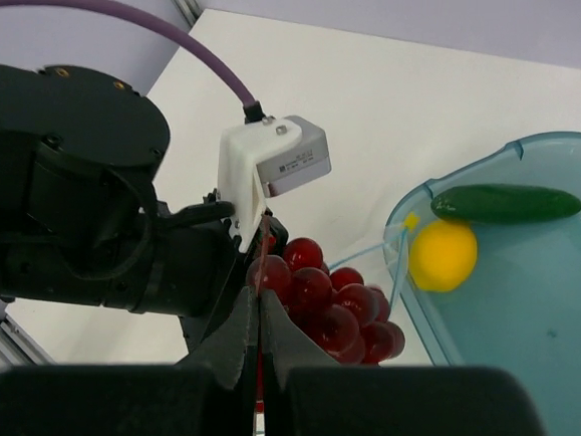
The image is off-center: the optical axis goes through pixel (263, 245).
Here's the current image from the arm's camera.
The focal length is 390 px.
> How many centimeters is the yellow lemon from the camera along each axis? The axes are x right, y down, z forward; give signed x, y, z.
[19.1, 0.3, 41.6]
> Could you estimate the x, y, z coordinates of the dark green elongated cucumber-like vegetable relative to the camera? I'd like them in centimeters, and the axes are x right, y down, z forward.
[21.9, -4.3, 40.1]
